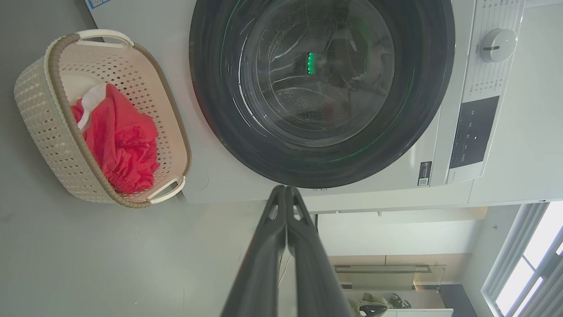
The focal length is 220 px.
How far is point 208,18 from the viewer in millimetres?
332

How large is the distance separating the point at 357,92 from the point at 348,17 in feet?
0.420

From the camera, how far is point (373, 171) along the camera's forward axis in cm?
41.9

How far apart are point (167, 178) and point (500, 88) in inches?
24.78

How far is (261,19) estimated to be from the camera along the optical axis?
0.362 meters

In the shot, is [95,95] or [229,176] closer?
[95,95]

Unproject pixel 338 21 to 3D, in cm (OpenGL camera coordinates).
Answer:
(9.9, 22.4, -36.4)

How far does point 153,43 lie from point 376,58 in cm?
41.1

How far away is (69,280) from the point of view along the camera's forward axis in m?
0.335

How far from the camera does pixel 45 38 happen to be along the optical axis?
314 mm

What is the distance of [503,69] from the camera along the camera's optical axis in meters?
0.332

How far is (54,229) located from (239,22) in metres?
0.445

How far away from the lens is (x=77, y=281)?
1.141ft

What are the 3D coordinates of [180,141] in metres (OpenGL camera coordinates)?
(-0.212, 0.022, -0.450)

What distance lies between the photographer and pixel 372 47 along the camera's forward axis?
1.213ft

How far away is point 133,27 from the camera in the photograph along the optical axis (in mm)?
387

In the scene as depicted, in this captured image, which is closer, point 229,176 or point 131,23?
point 131,23

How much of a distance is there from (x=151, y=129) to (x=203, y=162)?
15.1 cm

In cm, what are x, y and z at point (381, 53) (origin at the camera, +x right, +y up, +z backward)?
(17.4, 17.2, -36.8)

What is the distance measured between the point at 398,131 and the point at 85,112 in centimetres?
55.1
